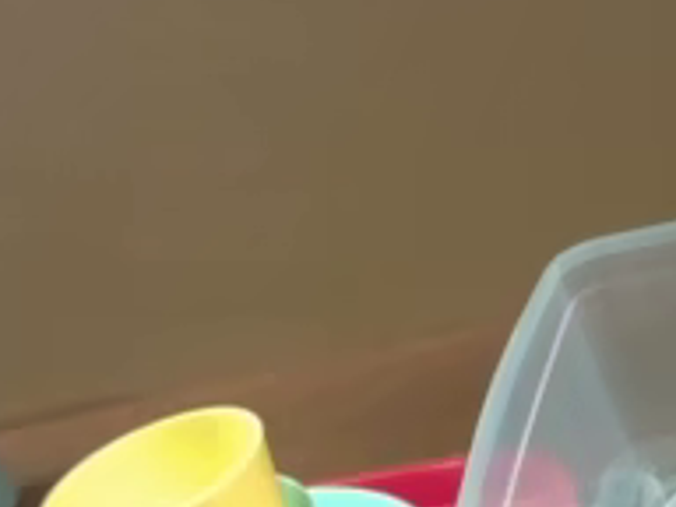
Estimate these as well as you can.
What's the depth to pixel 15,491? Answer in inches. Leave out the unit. 24.7
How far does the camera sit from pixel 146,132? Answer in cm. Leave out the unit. 65.4
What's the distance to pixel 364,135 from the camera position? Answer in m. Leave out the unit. 0.622
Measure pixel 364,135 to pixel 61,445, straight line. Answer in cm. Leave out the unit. 25.0
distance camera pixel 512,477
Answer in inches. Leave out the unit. 11.9
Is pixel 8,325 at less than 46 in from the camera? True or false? true
